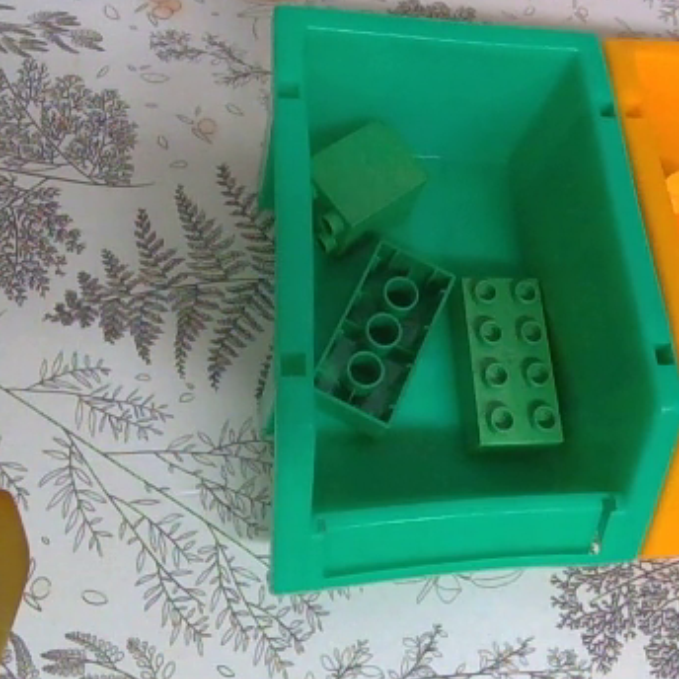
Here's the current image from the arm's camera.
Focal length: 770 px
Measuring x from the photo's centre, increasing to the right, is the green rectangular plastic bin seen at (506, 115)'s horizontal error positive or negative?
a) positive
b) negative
a) positive

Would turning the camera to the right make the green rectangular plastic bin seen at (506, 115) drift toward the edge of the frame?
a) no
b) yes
a) no

